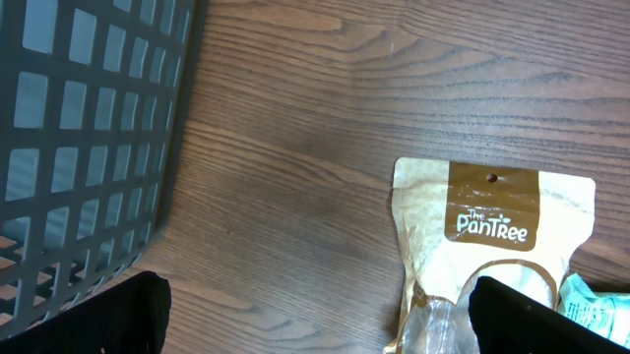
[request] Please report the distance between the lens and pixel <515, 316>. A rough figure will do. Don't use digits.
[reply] eight centimetres
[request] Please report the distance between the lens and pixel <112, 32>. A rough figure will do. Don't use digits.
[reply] eighteen centimetres
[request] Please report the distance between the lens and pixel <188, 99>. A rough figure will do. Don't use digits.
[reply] thirty-one centimetres
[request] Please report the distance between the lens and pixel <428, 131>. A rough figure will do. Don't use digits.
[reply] twenty-seven centimetres
